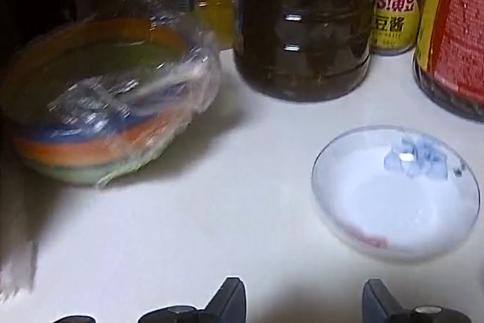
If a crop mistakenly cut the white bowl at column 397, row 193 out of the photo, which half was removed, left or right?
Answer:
right
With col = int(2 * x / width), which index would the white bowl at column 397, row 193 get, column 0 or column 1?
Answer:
column 1
